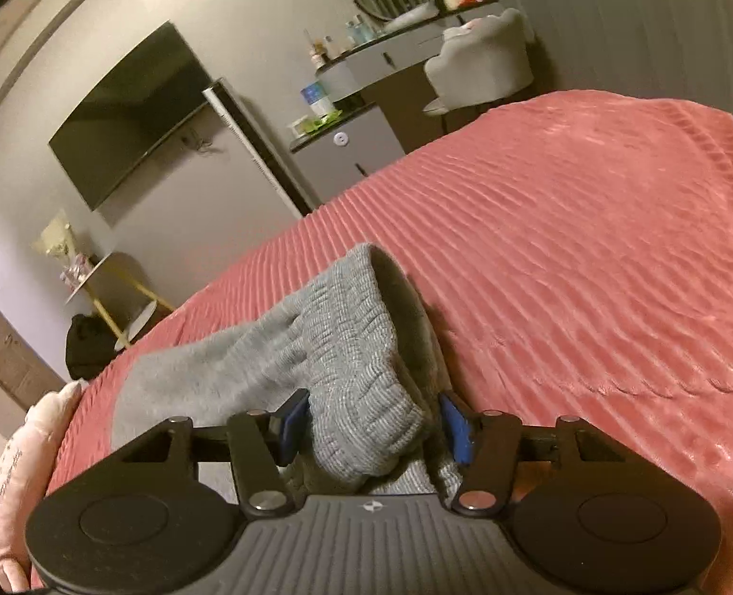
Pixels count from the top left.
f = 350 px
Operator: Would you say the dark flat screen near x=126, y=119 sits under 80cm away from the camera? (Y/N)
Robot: N
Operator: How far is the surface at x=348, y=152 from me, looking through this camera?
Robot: 137.8cm
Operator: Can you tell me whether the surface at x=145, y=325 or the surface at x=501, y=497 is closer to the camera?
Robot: the surface at x=501, y=497
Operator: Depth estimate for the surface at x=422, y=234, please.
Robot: 34.6cm
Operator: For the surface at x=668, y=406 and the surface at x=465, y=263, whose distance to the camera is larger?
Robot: the surface at x=465, y=263
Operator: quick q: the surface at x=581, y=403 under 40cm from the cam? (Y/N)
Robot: Y
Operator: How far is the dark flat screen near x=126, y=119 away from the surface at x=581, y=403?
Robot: 211.4cm
